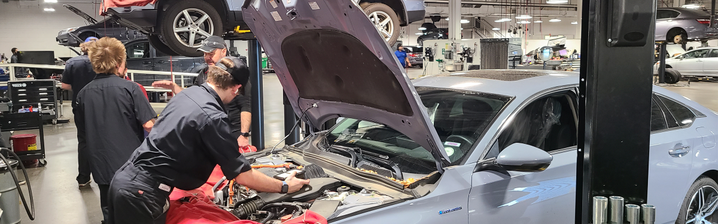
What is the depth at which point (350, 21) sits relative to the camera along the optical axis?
201 cm

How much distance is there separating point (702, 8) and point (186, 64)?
24812mm

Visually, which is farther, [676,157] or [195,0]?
[195,0]

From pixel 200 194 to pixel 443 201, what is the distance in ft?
3.91

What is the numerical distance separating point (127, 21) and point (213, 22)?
2.51 ft

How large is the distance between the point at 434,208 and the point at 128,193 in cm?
125

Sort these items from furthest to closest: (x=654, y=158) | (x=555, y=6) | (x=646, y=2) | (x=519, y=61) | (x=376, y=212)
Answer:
(x=555, y=6) > (x=519, y=61) > (x=654, y=158) > (x=376, y=212) > (x=646, y=2)

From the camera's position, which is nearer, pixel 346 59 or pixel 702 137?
pixel 346 59

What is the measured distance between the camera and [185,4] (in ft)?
15.1

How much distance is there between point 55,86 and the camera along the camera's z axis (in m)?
9.39

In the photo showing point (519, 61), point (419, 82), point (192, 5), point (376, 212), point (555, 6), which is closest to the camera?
point (376, 212)

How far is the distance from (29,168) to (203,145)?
533 centimetres

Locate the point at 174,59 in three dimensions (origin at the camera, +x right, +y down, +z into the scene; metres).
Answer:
(-4.24, -1.21, 11.59)

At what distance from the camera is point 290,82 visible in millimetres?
3045

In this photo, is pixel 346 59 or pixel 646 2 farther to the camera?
pixel 346 59

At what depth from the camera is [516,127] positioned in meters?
2.58

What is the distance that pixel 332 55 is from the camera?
2457mm

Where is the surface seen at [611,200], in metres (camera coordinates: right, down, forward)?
(0.87, 0.30, 1.73)

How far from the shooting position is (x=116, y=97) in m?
3.14

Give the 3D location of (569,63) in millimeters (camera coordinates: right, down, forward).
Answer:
(5750, -1321, 13766)

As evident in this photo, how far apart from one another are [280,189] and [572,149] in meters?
1.56

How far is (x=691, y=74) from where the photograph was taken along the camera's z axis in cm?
1705

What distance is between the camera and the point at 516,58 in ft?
47.1
